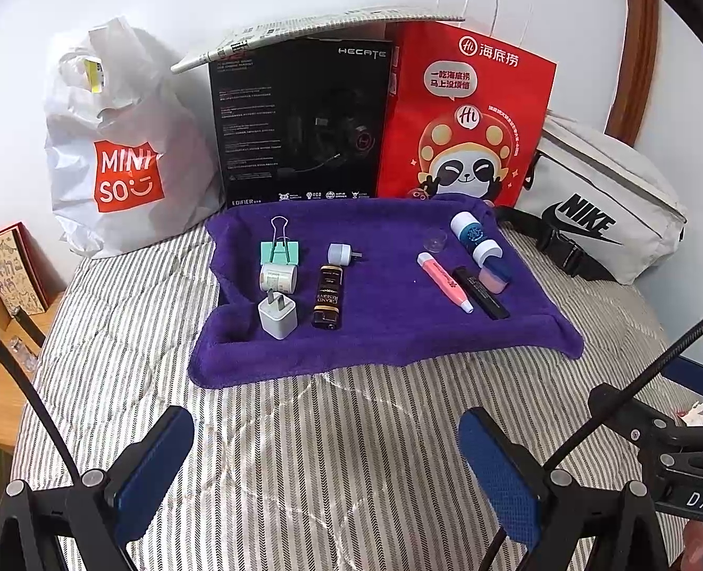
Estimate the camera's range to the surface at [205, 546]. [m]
0.151
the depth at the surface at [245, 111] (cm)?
32.7
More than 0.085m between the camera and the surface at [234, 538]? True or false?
True
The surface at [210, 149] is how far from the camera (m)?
0.356
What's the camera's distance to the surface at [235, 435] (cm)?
21.8
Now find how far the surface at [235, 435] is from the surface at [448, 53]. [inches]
17.7
